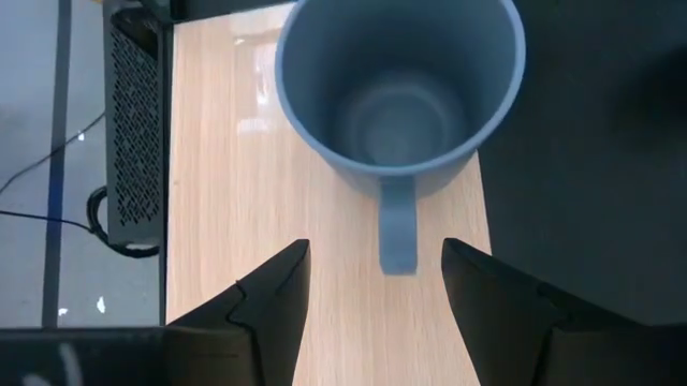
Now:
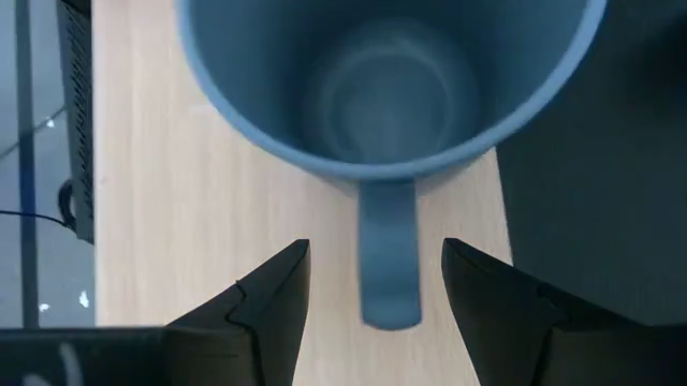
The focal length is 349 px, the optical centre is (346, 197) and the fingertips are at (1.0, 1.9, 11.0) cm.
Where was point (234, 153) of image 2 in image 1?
[279, 163]
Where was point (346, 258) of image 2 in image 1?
[364, 255]
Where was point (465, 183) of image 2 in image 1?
[455, 191]
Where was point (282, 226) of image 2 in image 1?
[316, 227]
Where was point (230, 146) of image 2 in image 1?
[276, 156]
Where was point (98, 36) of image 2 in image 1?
[177, 60]
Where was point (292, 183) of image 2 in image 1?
[324, 191]
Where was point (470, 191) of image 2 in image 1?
[460, 198]
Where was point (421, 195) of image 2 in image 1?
[421, 196]
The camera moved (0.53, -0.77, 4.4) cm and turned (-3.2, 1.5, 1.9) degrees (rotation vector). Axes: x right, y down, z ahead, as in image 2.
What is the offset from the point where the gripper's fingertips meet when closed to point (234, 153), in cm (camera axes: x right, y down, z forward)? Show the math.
Same point in image 1: (279, 163)
Lens distortion: small
Corrected for the turn = (279, 163) rotated by (3.2, -1.5, -1.9) degrees = (268, 145)
Parallax in x = 268 − 234 = 34 px
Pixels from centre = 268 − 346 = -78 px
Depth = (focal length × move right − pixels from centre × move ahead) ÷ parallax = (349 × 0.53 − (-78) × 4.4) ÷ 34 = (184.97 − (-343.2)) ÷ 34 = 528.17 ÷ 34 = 15.5 cm
Right of the camera = (x − centre x) × depth ÷ focal length = (234 − 346) × 15.5 ÷ 349 = -5.0 cm
Down from the camera = (y − centre y) × depth ÷ focal length = (153 − 197) × 15.5 ÷ 349 = -2.0 cm
From the fingertips = (right, down, depth) − fingertips = (-5.0, -2.0, 15.5) − (1.0, 1.9, 11.0) = (-6.0, -3.9, 4.5) cm
If I closed now, would that point be between the fingertips? no
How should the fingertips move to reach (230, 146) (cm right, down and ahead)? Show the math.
Same point in image 1: (276, 156)
Lens distortion: small
Corrected for the turn = (276, 156) rotated by (3.2, -1.5, -1.9) degrees = (264, 138)
Parallax in x = 264 − 230 = 34 px
Pixels from centre = 264 − 346 = -82 px
Depth = (focal length × move right − pixels from centre × move ahead) ÷ parallax = (349 × 0.53 − (-82) × 4.4) ÷ 34 = (184.97 − (-360.8)) ÷ 34 = 545.77 ÷ 34 = 16.1 cm
Right of the camera = (x − centre x) × depth ÷ focal length = (230 − 346) × 16.1 ÷ 349 = -5.4 cm
Down from the camera = (y − centre y) × depth ÷ focal length = (146 − 197) × 16.1 ÷ 349 = -2.4 cm
From the fingertips = (right, down, depth) − fingertips = (-5.4, -2.4, 16.1) − (1.0, 1.9, 11.0) = (-6.4, -4.3, 5.1) cm
If I closed now, would that point be between the fingertips? no
